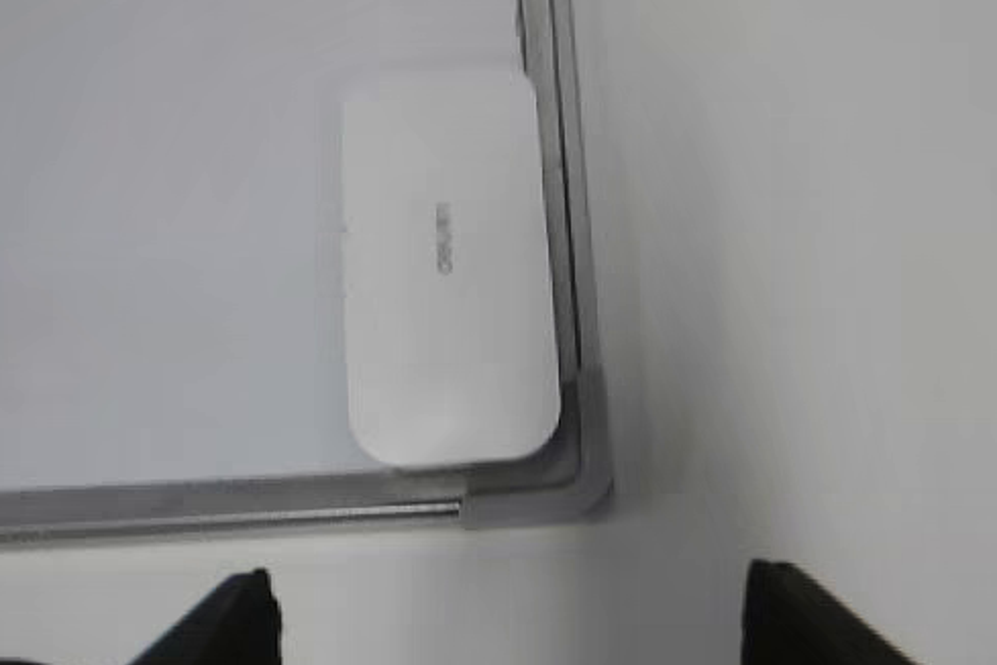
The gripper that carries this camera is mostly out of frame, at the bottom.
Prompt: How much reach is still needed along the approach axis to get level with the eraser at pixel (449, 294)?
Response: About 0.205 meters, forward only.

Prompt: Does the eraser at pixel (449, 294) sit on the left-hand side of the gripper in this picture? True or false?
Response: True.

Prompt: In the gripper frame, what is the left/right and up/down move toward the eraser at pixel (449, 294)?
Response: The gripper should go 0.014 meters left and 0.020 meters down.

